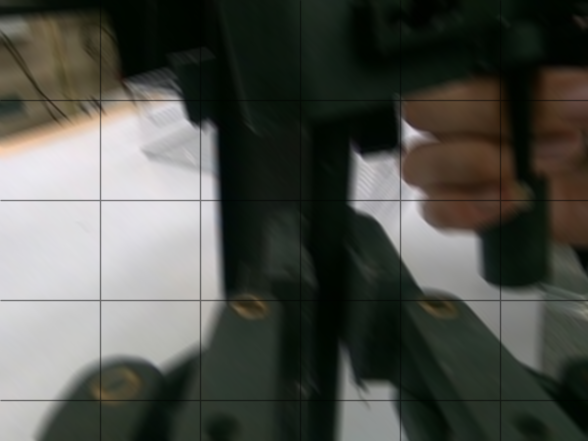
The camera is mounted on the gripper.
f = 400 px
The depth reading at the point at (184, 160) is 15.5 inches.
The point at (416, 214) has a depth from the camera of 13.0 inches.
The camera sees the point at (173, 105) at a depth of 14.5 inches.
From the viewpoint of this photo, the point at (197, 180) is 14.5 inches away.
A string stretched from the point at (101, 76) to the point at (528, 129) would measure 70.7 inches.
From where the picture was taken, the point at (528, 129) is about 4.7 inches away.
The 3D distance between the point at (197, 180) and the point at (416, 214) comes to 7.7 inches.
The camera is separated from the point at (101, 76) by 62.8 inches.
